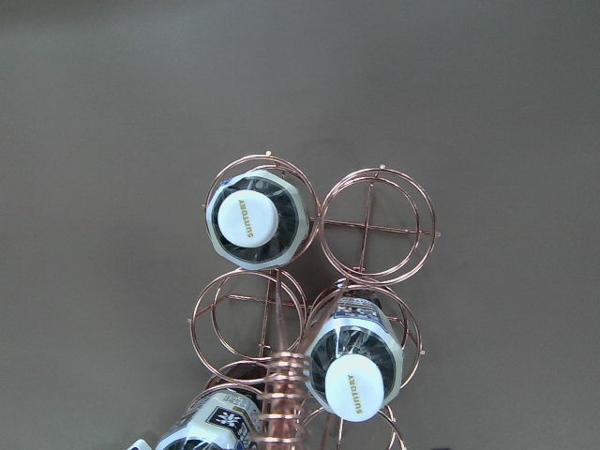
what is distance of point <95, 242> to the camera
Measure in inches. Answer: 17.3 in
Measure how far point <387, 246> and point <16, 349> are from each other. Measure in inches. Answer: 15.4 in
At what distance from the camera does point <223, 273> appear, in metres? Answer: 0.436 m
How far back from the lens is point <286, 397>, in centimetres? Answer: 27.8 cm
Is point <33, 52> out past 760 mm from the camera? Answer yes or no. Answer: no
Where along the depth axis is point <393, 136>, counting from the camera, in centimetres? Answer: 42.6 cm
